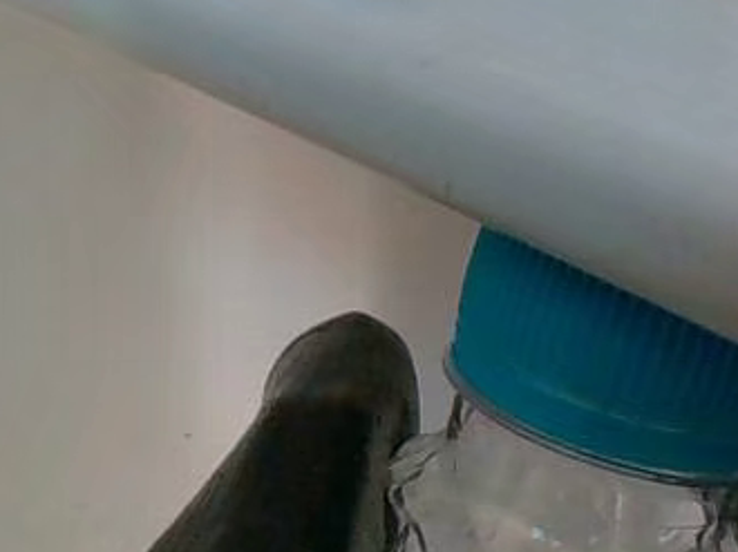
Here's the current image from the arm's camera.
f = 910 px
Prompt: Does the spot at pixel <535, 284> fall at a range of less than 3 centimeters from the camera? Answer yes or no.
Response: No

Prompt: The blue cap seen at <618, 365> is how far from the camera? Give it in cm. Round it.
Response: 7 centimeters

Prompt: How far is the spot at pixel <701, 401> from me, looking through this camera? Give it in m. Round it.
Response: 0.07 meters

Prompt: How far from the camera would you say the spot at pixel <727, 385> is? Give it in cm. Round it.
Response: 7 centimeters

